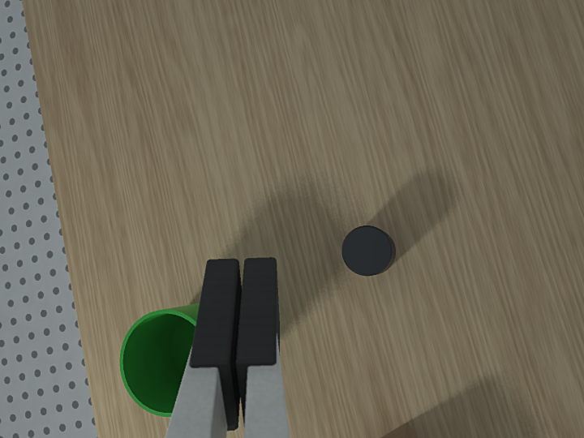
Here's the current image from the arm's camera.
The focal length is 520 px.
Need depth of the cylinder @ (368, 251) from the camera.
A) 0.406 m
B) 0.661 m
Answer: A
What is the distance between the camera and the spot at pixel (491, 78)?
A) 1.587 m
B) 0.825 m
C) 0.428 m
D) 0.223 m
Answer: C
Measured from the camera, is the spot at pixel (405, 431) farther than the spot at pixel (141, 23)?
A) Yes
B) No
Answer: B
